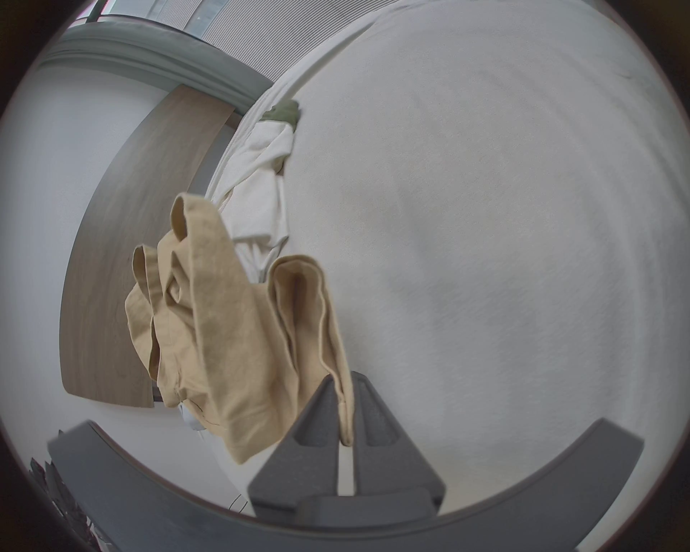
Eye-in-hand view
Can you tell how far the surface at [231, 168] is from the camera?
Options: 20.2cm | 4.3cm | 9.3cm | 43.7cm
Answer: 20.2cm
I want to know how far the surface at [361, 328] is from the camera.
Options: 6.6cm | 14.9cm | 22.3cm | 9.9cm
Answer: 9.9cm
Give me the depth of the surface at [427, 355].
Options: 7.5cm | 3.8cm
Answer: 7.5cm
